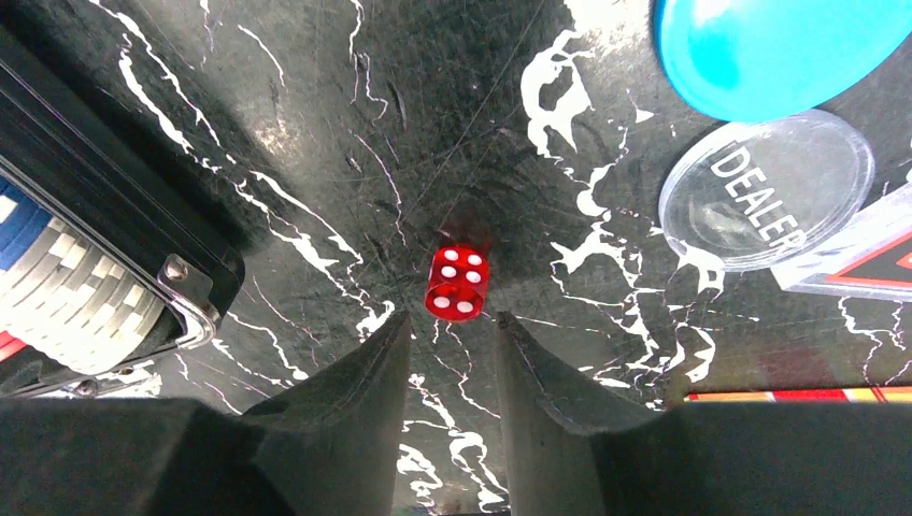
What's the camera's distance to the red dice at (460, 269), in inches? 5.7 inches
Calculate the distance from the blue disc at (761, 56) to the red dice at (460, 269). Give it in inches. 3.6 inches
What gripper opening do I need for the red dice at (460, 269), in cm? 1.8 centimetres
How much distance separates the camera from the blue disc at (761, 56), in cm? 9.8 centimetres
